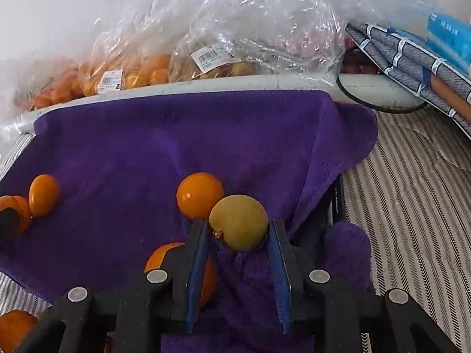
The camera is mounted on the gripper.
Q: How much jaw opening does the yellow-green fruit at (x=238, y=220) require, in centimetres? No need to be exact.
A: I'd say 3 cm.
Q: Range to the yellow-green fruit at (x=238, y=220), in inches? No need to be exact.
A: The depth is 4 in.
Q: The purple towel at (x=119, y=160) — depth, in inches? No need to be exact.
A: Depth: 9 in.
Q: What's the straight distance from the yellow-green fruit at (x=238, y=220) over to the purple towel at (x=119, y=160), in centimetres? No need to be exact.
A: ~17 cm
